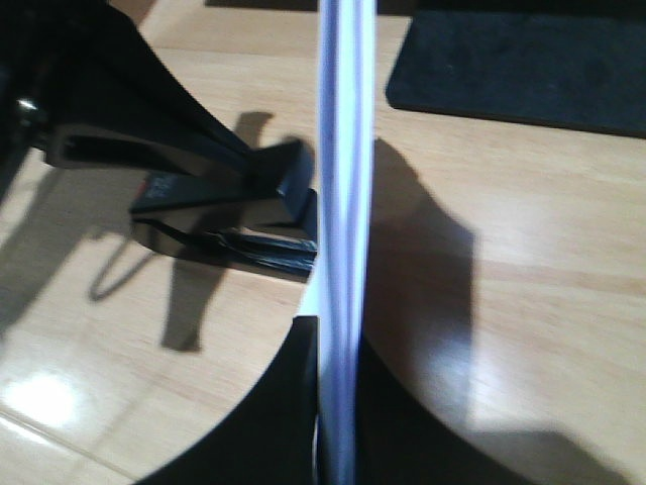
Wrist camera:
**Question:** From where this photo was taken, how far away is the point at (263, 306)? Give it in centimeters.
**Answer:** 29.4 centimeters.

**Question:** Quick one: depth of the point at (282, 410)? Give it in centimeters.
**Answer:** 7.6 centimeters.

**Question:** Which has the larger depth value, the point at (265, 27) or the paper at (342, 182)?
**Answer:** The point at (265, 27).

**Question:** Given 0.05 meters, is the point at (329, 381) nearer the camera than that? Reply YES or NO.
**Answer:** NO.

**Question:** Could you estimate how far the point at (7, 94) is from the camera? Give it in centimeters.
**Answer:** 15.7 centimeters.

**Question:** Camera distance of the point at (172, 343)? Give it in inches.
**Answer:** 11.6 inches.

